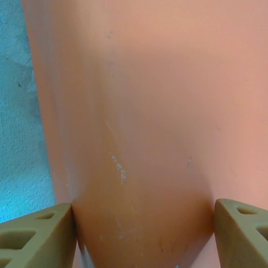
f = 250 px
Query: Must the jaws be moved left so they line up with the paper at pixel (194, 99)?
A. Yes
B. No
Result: B
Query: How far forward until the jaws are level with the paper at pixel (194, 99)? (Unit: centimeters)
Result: 1.0 centimeters
